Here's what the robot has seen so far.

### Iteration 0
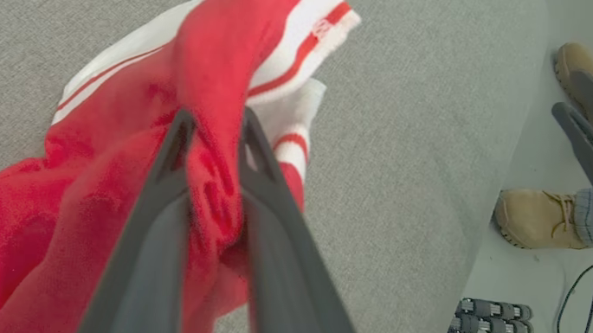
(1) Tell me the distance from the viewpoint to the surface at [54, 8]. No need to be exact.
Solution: 0.23 meters
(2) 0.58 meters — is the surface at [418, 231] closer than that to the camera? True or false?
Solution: True

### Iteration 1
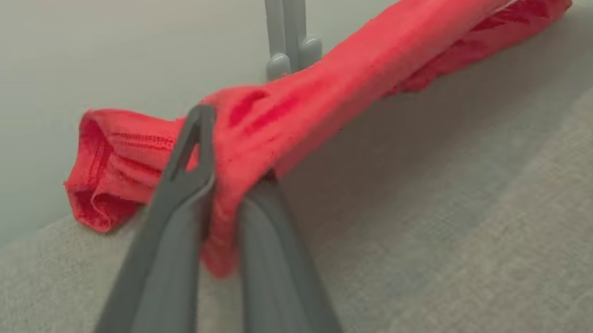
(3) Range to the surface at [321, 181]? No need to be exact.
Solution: 0.24 meters
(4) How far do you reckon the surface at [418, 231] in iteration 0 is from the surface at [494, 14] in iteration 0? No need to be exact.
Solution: 0.26 meters

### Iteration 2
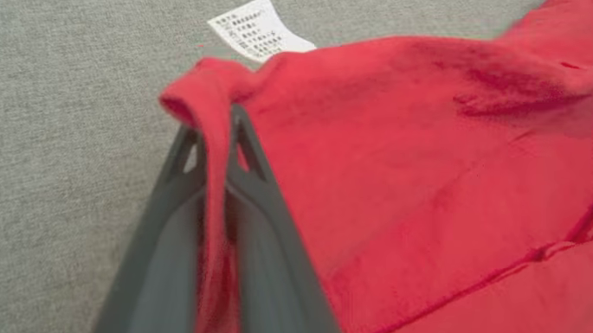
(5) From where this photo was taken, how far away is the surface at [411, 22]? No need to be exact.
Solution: 0.27 meters
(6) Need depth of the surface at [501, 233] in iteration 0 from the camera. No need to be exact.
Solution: 0.94 meters
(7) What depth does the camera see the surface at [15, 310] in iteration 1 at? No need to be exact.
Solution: 0.18 meters
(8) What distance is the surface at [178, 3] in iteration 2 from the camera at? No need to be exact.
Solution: 0.20 meters
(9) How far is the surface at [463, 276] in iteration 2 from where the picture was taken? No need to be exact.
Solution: 0.21 meters
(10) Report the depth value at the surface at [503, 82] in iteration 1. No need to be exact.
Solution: 0.31 meters
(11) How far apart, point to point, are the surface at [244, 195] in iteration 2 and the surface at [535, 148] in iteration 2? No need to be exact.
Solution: 0.23 meters
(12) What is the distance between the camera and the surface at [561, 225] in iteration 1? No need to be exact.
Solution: 0.22 meters
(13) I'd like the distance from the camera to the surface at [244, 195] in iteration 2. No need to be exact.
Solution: 0.08 meters
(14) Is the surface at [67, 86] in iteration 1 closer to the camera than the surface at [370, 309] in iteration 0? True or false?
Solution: False
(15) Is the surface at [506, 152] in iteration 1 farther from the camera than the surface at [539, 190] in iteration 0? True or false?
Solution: False
